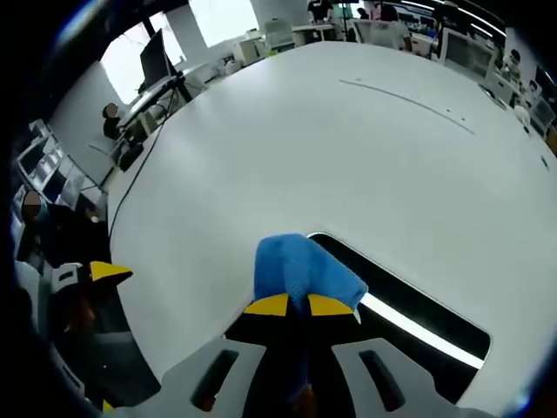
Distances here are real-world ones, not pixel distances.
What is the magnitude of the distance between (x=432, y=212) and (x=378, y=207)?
0.06 metres

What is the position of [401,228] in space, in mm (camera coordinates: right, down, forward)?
(101, 14, 145)

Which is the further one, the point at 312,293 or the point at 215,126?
the point at 215,126

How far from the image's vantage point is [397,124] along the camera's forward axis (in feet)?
0.69

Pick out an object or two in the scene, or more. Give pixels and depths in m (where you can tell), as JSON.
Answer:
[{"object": "mirror", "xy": [348, 131]}, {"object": "cloth", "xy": [300, 266], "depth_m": 0.118}]

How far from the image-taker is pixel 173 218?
8.41 inches

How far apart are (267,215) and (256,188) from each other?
0.04 metres

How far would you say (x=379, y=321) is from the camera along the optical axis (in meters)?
0.11

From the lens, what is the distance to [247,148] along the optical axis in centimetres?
24.5

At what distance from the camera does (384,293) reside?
11.9 cm

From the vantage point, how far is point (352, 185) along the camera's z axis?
0.18 meters

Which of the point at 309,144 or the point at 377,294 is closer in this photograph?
the point at 377,294

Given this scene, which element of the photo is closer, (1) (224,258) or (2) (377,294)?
(2) (377,294)

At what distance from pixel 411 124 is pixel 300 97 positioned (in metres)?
0.20

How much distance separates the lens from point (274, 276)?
0.391 ft

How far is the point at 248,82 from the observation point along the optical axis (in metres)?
0.42

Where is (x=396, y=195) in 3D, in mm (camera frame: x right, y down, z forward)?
(106, -18, 161)

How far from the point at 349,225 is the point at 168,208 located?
0.24 meters
